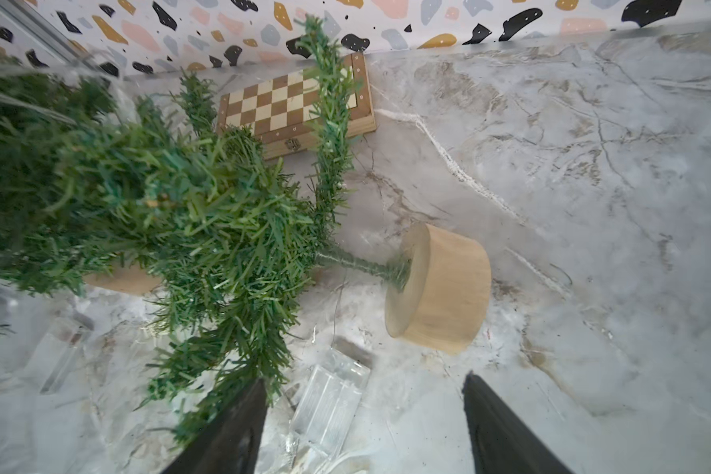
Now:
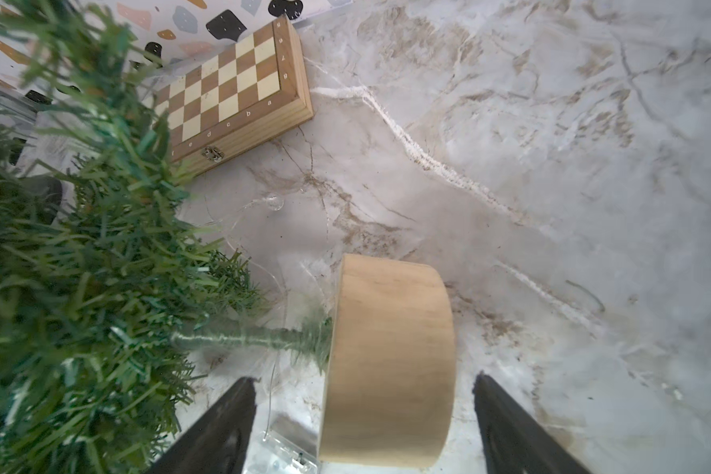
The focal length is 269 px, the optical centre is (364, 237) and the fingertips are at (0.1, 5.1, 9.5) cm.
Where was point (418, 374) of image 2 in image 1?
[471, 289]
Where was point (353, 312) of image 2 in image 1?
[437, 250]
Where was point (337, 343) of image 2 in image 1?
[429, 264]
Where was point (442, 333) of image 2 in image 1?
[485, 271]
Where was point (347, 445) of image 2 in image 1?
[425, 323]
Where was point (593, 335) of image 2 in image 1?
[564, 298]
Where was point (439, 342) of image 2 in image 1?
[483, 275]
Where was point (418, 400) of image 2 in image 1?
[469, 303]
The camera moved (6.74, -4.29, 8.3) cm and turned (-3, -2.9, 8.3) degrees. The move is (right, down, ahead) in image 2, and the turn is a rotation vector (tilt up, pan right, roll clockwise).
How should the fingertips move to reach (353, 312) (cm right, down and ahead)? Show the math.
Match in image 1: (437, 250)
Lens distortion: small
With the camera's turn undone = (437, 250) rotated by (3, 2.9, -8.3) degrees = (452, 224)
Disparity in x = 452 − 353 = 99 px
Pixels from centre = 452 − 364 = 88 px
Depth = (focal length × move right − pixels from centre × move ahead) ÷ disparity = (269 × 6.74 − 88 × 8.3) ÷ 99 = (1813.06 − 730.4) ÷ 99 = 1082.66 ÷ 99 = 10.9 cm
Right of the camera ≈ -0.5 cm
Down from the camera ≈ 2.8 cm
Offset = (right, down, depth) − fingertips = (-0.5, 2.8, 10.9) − (0.1, 5.1, 9.5) = (-0.6, -2.3, 1.4) cm
If I closed now, would that point be between the fingertips? no
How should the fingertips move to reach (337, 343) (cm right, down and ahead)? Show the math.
Match in image 1: (429, 264)
Lens distortion: small
With the camera's turn undone = (429, 264) rotated by (3, 2.9, -8.3) degrees = (446, 239)
Disparity in x = 446 − 337 = 109 px
Pixels from centre = 446 − 364 = 82 px
Depth = (focal length × move right − pixels from centre × move ahead) ÷ disparity = (269 × 6.74 − 82 × 8.3) ÷ 109 = (1813.06 − 680.6) ÷ 109 = 1132.46 ÷ 109 = 10.4 cm
Right of the camera ≈ -1.1 cm
Down from the camera ≈ 3.8 cm
Offset = (right, down, depth) − fingertips = (-1.1, 3.8, 10.4) − (0.1, 5.1, 9.5) = (-1.2, -1.3, 0.9) cm
If I closed now, would that point be between the fingertips? maybe
